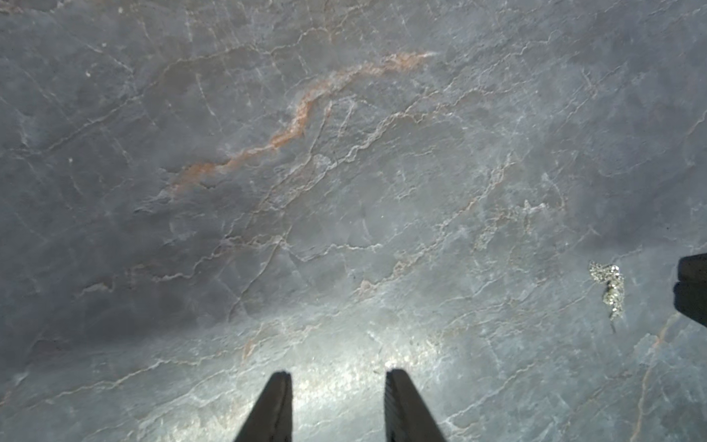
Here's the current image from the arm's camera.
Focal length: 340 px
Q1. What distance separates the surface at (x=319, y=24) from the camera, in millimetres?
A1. 191

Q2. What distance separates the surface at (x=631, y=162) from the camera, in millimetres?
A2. 275

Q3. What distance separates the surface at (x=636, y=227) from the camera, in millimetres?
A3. 274

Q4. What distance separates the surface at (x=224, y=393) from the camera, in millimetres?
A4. 169

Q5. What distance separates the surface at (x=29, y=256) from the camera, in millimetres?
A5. 142

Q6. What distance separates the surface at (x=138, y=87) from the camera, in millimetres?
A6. 158

